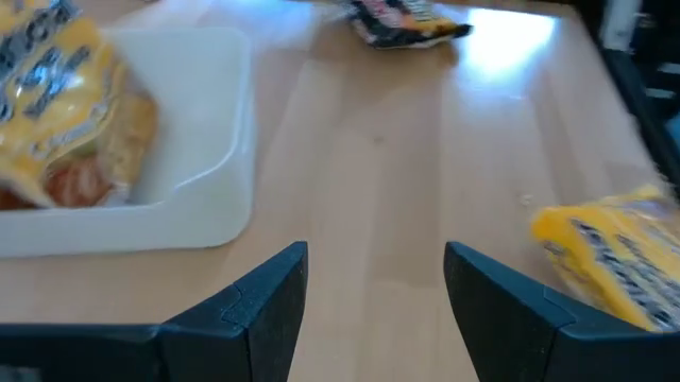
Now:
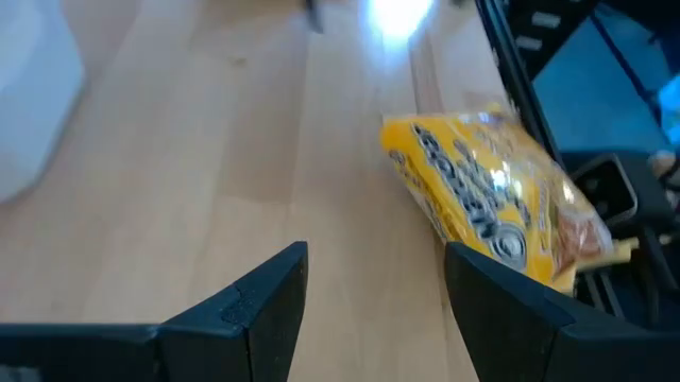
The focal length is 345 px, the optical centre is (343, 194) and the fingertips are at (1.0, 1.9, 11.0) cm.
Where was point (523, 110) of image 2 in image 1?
[674, 180]
